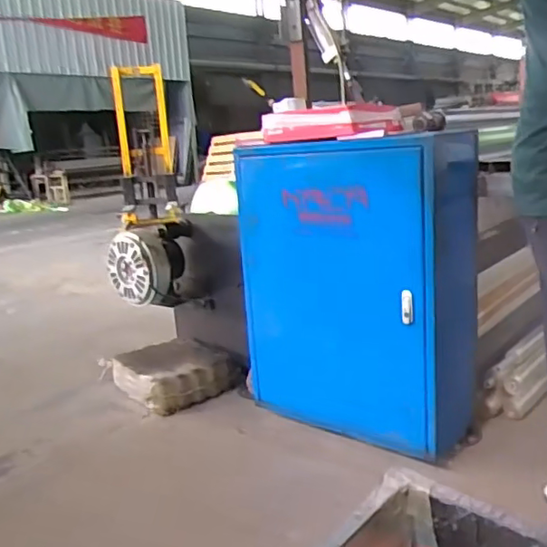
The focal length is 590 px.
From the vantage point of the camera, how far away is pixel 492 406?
178.7 cm

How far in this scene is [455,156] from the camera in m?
1.525

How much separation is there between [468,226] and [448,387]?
0.429 metres

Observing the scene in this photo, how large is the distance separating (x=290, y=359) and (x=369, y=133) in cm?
78.7

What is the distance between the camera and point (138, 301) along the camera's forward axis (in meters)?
2.221

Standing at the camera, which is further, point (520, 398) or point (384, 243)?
point (520, 398)

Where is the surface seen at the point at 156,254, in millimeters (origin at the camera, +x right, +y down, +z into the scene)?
(-447, -71, 2231)

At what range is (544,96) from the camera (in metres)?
0.972

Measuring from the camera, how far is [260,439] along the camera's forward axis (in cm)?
183.7

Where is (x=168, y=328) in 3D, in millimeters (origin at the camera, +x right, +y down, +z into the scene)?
(-496, 260, 2778)

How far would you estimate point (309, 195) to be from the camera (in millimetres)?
1649

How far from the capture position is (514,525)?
88.0 centimetres

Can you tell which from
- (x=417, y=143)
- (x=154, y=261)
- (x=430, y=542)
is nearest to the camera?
(x=430, y=542)

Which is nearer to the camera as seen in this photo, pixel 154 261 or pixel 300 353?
pixel 300 353

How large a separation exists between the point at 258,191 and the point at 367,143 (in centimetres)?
37.4

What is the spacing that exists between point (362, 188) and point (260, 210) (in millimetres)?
342

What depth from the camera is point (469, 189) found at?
5.103 ft

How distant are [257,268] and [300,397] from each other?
46.8 centimetres

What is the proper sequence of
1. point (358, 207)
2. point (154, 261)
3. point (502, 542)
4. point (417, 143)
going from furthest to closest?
point (154, 261), point (358, 207), point (417, 143), point (502, 542)

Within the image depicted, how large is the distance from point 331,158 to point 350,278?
1.200 feet

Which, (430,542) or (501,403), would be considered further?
(501,403)

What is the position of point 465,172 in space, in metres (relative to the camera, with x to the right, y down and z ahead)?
(0.505, -0.265, 1.537)

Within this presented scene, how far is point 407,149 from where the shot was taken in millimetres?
1455
